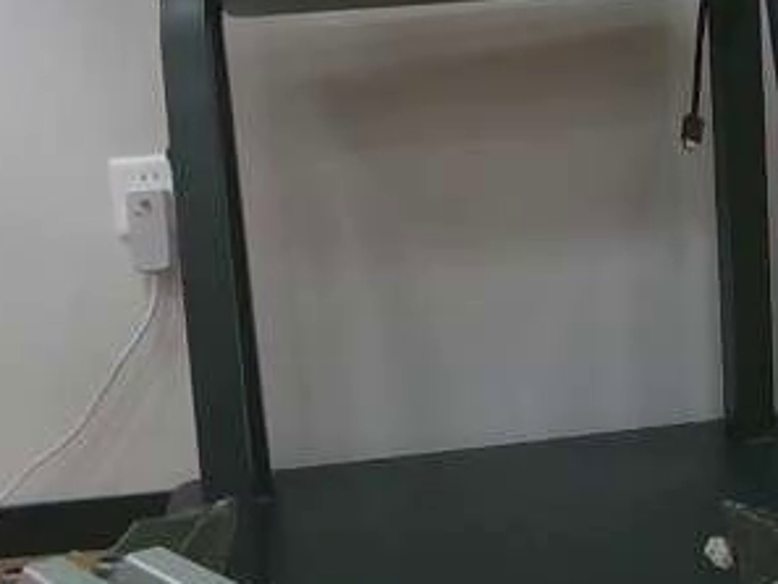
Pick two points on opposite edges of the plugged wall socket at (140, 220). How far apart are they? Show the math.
Physical size ≈ 12.1 cm
Edges: (140, 158), (140, 271)
Apparent size = 271 - 158 = 113 px
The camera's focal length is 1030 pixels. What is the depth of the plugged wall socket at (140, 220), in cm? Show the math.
Distance from the camera = focal length × physical size / apparent size = 1030 × 12.1 / 113 = 110.3 cm
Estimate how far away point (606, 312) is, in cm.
116.3
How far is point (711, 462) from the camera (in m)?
1.024
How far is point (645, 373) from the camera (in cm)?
117.8
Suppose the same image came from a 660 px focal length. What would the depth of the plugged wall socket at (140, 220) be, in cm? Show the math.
Distance from the camera = focal length × physical size / apparent size = 660 × 12.1 / 113 = 70.7 cm
